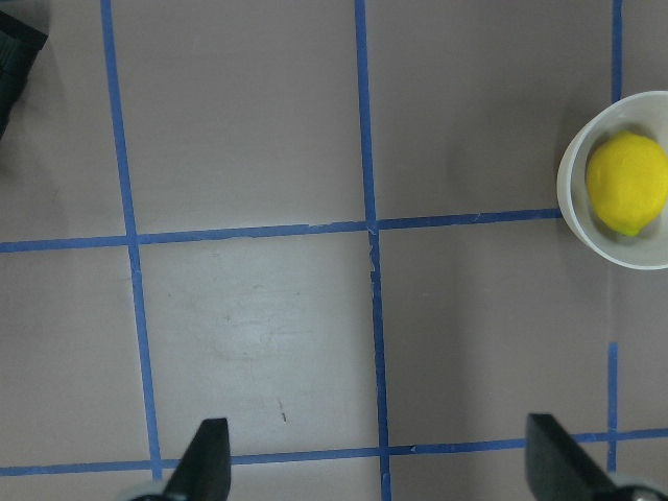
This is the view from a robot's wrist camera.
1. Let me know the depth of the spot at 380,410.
About 19.9 inches.
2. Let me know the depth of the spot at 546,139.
About 18.6 inches.
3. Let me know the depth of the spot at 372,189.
About 18.8 inches.
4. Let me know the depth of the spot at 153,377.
About 19.7 inches.
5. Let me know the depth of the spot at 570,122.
About 18.5 inches.
